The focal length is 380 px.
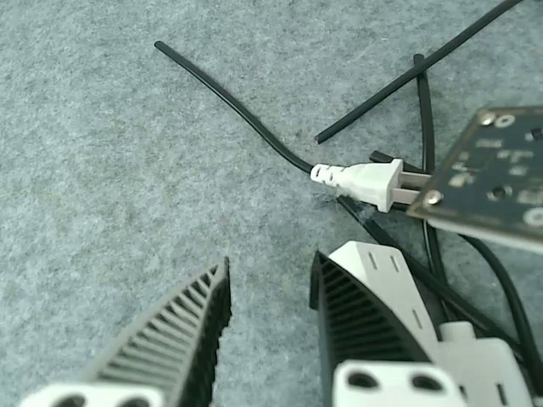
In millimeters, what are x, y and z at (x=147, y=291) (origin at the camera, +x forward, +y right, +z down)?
(182, -58, 41)

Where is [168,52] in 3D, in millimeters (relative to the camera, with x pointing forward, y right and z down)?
(228, -60, -91)

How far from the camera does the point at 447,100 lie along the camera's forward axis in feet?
0.612

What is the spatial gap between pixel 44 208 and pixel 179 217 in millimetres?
79

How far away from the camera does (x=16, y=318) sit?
0.622 feet

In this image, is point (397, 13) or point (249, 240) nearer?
point (249, 240)

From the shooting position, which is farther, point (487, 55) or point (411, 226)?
point (487, 55)

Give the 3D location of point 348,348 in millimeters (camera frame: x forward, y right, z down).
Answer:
(89, 18, 34)

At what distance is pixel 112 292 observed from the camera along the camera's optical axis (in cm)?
18.5

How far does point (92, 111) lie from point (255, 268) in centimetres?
13.8

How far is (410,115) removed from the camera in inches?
7.39

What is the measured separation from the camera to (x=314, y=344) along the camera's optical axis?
161 millimetres

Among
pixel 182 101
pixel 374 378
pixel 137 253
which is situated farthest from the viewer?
pixel 182 101

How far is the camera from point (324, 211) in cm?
17.9

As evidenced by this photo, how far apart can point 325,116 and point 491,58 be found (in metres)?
0.086

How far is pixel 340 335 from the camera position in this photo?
0.094 m

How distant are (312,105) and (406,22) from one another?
6.9 cm

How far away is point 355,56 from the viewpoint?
20.5 cm

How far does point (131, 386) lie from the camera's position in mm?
77

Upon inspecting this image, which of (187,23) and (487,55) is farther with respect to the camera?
(187,23)

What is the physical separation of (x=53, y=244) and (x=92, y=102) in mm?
86

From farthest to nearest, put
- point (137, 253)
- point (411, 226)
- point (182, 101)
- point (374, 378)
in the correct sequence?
point (182, 101) > point (137, 253) > point (411, 226) > point (374, 378)
